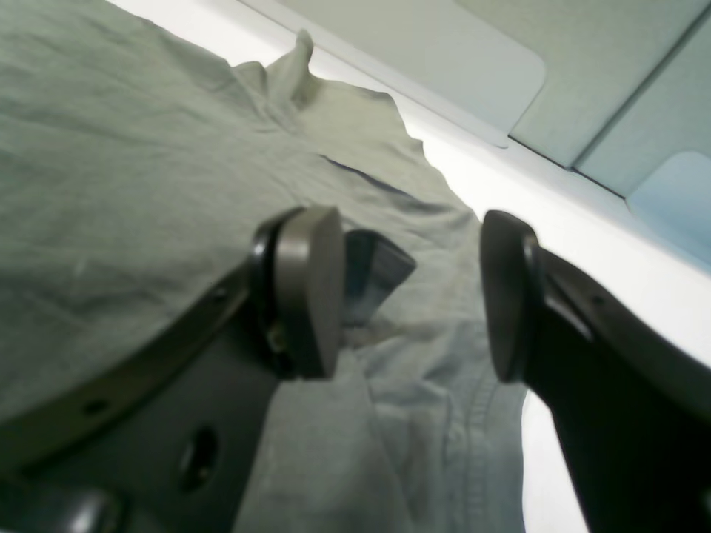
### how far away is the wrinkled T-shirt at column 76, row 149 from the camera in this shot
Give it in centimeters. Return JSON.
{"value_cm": 22.7}

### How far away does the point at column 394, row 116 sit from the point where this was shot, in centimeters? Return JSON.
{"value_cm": 41.0}

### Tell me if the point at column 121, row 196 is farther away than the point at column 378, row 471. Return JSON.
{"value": true}

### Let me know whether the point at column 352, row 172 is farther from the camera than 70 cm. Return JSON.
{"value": false}

